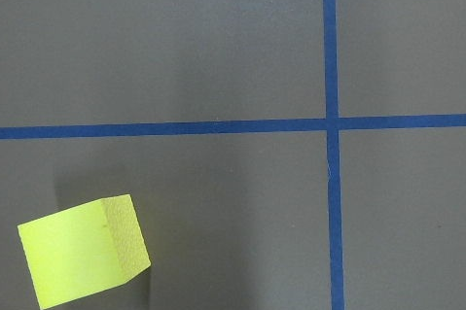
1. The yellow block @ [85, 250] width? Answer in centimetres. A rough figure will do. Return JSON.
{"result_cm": 8}
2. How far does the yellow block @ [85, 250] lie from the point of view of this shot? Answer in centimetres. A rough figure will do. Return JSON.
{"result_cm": 30}
